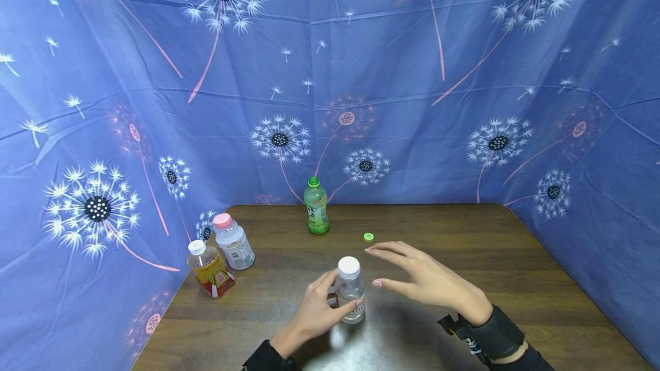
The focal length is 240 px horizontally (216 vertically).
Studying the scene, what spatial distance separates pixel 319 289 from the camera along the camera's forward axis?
439mm

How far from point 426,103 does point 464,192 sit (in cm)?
38.5

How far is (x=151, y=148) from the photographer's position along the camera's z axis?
58.5cm

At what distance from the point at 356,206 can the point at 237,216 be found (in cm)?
41.6

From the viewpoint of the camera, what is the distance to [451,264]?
0.636 m

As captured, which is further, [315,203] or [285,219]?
[285,219]

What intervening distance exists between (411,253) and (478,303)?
115mm

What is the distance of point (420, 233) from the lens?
73.1cm

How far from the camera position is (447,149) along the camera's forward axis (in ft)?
2.252

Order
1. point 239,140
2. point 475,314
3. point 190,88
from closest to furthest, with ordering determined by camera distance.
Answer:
point 475,314, point 190,88, point 239,140

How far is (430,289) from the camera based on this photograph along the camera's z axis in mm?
362

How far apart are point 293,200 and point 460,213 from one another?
1.871 ft

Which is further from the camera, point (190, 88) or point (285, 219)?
point (285, 219)

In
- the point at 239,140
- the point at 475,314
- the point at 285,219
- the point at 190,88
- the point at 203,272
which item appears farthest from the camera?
the point at 285,219

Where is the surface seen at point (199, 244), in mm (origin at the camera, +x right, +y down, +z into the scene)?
(-266, 132, 493)

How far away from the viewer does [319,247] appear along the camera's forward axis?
2.272ft

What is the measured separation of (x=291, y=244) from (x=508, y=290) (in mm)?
564

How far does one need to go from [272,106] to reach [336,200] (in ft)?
1.280

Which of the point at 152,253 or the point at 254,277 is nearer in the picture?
the point at 152,253

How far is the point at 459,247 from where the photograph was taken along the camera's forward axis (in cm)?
68.1

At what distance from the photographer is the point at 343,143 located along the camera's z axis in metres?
0.679

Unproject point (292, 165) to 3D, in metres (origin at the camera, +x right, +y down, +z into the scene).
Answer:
(-0.113, -0.075, 0.743)

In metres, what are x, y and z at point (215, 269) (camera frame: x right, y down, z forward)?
(-0.254, 0.205, 0.533)
